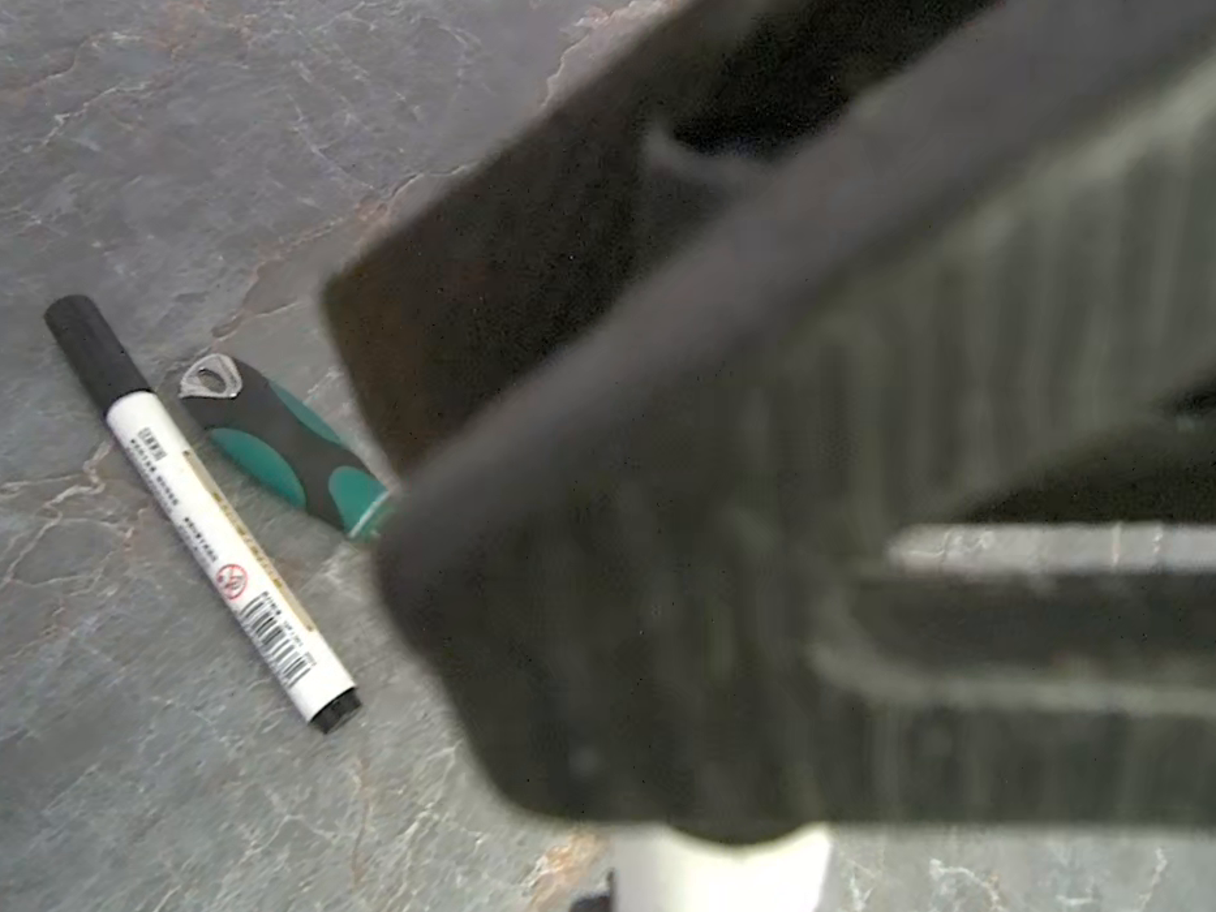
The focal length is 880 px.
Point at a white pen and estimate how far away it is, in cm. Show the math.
Position in the image: (300, 658)
Opposite edges: (56, 301), (343, 721)
Apparent size = sqrt((343 - 56)^2 + (721 - 301)^2) = 509 px
True size ≈ 14.0 cm
Depth = focal length * true size / apparent size = 880 * 14.0 / 509 = 24.2 cm
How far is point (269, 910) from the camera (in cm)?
21.4
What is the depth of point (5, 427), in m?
0.241
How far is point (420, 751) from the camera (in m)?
0.241
